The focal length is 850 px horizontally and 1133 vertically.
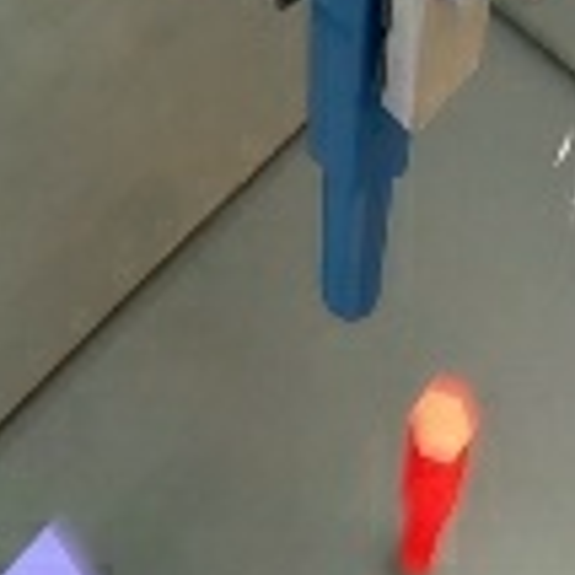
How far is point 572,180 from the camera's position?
1.559ft

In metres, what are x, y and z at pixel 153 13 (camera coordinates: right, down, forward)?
(-0.071, -0.109, 0.438)

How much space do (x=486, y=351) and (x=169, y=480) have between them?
0.165 m

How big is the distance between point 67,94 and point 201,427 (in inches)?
5.54

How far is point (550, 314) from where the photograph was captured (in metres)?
0.439

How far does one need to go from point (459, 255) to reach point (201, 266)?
140 millimetres

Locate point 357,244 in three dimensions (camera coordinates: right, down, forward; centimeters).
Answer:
(1.6, -0.7, 18.9)

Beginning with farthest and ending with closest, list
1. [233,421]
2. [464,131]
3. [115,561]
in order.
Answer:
[464,131], [233,421], [115,561]

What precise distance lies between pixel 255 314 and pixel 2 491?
138mm

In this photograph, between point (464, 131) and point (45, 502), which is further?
point (464, 131)

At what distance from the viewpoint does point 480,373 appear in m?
0.426

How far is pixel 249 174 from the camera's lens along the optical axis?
18.75 inches

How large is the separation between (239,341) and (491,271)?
5.41 inches

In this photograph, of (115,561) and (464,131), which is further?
(464,131)

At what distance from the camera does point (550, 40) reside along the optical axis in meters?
0.512

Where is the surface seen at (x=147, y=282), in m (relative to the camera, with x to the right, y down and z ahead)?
(-0.074, -0.003, 0.455)

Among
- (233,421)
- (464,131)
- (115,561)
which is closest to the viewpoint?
(115,561)

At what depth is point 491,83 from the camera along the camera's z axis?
50.7 centimetres

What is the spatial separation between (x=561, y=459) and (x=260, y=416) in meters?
0.145

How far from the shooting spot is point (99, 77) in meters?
0.427

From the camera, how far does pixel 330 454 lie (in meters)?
0.411

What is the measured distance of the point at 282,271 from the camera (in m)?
0.456

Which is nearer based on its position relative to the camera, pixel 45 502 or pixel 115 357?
pixel 45 502
